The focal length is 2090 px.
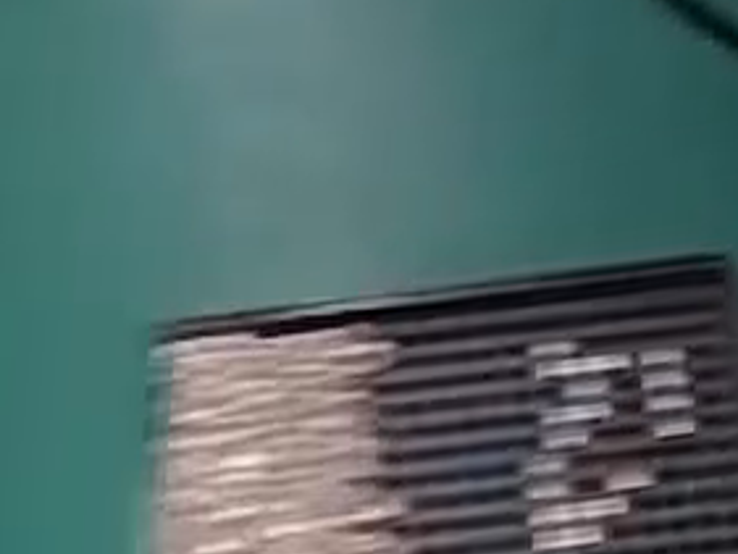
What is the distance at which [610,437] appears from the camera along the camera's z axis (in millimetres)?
464

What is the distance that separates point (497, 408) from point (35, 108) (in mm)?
159

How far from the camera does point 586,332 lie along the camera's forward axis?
18.77 inches

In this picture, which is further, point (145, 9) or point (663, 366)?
point (145, 9)

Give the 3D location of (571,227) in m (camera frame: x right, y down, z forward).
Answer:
(0.053, -0.013, 0.552)

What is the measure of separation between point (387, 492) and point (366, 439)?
1.4 centimetres

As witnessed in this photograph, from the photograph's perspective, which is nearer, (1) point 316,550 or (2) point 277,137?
(1) point 316,550

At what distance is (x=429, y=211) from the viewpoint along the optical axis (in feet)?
1.825

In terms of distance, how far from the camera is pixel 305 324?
480 millimetres

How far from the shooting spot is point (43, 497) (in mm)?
524

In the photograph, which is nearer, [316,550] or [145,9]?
[316,550]

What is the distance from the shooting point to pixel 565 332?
1.568 ft

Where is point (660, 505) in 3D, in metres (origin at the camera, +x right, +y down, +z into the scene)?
(0.064, 0.050, 0.455)

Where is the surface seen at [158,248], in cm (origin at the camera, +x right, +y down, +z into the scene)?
(-5.5, -0.8, 55.0)

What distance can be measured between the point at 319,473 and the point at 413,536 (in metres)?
0.026

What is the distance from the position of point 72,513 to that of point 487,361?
0.119m

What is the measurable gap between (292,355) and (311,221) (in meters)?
0.085

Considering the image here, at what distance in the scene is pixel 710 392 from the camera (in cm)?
46.4

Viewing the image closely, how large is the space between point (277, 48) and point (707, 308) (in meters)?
0.157

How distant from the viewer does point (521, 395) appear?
0.473 meters

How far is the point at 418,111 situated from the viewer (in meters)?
0.564
